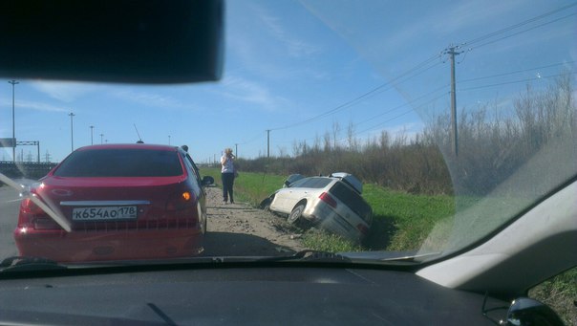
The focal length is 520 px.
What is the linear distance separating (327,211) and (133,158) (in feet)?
15.7

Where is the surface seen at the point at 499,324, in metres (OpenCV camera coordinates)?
(1.03, 0.79, 2.55)

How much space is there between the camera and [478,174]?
5855 millimetres

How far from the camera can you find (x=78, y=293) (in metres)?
2.95

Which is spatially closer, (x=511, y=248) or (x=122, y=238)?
(x=511, y=248)

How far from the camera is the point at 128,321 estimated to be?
2.47 metres

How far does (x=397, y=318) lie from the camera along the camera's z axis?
8.74 feet

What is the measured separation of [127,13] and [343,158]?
53.2 ft

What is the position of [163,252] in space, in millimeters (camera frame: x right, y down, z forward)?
(-1157, 833, 4832)

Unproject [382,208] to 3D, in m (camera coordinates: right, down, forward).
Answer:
(2.27, 1.11, 12.55)

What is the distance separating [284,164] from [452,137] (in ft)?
71.5

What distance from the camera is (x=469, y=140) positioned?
7.02 metres

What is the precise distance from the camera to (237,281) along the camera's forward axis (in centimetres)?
322

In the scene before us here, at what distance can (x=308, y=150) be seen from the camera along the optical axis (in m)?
27.5

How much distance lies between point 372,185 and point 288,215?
678 cm

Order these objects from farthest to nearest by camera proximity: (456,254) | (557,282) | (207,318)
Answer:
(557,282) → (456,254) → (207,318)

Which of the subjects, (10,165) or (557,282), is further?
(10,165)

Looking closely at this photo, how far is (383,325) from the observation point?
2.57 meters

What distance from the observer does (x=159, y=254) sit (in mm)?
4805

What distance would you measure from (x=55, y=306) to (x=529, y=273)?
258cm

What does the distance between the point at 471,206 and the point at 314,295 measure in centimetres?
267

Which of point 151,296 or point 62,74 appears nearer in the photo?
point 151,296

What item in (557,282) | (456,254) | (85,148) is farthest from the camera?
(85,148)
